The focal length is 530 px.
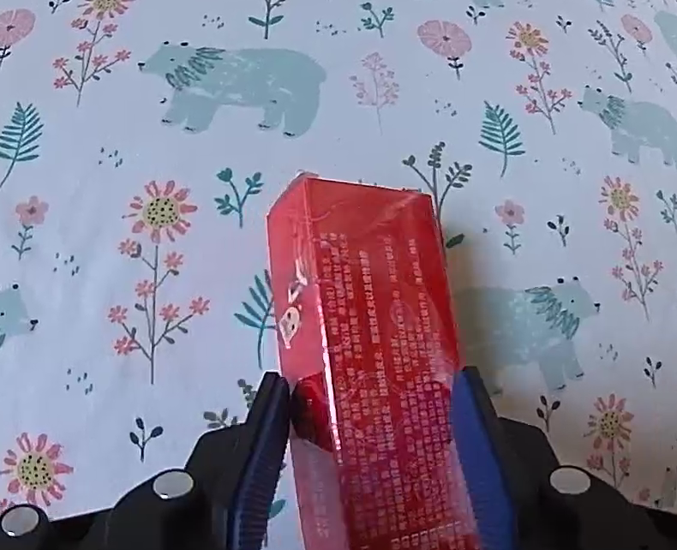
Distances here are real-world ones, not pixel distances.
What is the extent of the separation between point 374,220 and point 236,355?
0.05 meters

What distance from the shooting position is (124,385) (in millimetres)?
135

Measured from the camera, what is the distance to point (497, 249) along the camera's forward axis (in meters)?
0.17

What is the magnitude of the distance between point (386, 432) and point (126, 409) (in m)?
0.07

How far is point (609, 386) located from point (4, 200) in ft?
0.70

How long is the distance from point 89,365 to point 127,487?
3.5 cm

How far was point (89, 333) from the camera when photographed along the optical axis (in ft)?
0.45

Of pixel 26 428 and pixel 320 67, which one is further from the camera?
pixel 320 67

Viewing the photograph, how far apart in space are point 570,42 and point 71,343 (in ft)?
0.79

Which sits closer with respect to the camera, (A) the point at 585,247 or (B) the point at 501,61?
(A) the point at 585,247

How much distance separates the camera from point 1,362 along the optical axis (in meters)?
0.13

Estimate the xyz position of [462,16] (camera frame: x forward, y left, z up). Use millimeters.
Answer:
(206, -53, 112)

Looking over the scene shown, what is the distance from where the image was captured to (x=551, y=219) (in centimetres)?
18.2

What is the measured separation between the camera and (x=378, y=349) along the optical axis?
0.12 meters

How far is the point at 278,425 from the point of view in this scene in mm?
107

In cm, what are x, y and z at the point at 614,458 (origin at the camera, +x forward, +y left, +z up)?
(15.7, -9.3, -6.4)

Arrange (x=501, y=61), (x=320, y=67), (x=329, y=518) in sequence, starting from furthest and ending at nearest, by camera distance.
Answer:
(x=501, y=61) > (x=320, y=67) > (x=329, y=518)

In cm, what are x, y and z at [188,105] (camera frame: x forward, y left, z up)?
(16.6, 5.1, 5.6)

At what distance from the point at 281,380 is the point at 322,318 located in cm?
1.7

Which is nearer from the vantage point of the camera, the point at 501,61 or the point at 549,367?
the point at 549,367

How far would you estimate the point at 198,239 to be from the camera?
15.3cm

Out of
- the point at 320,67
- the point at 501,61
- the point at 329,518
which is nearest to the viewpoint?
the point at 329,518

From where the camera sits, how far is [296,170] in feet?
0.55
